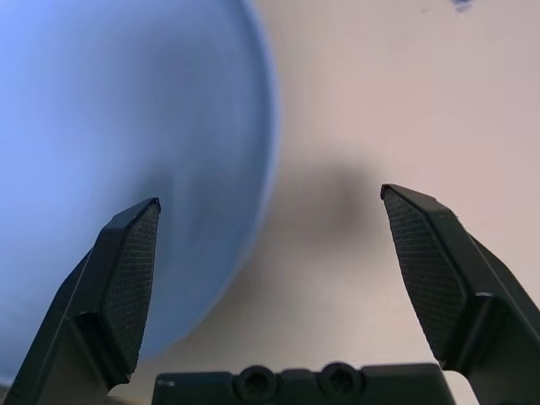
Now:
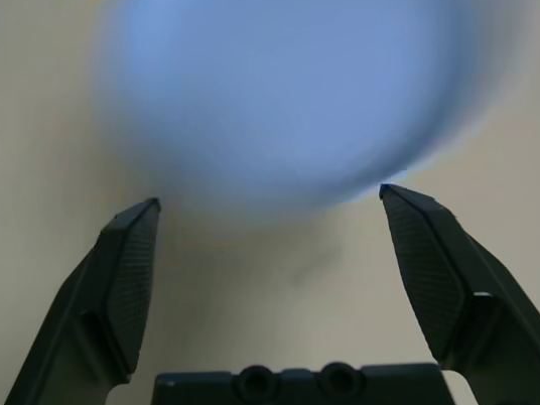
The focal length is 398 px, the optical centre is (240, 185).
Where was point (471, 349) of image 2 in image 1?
on the gripper
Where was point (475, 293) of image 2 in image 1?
on the gripper
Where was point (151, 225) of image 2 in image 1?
on the gripper
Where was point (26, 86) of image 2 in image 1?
out of view
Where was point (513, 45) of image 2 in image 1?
out of view
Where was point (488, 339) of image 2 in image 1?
on the gripper
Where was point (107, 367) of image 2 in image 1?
on the gripper
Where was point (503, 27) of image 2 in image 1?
out of view
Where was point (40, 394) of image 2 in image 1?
on the gripper
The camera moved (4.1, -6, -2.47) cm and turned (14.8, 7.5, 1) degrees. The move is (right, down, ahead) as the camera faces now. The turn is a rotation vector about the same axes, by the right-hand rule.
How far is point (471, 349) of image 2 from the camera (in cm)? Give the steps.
In image 1: it moves with the camera, so can't triangulate
Estimated depth ≈ 8.1 cm
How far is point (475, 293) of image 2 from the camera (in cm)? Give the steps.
In image 1: it moves with the camera, so can't triangulate
Estimated depth ≈ 7.3 cm
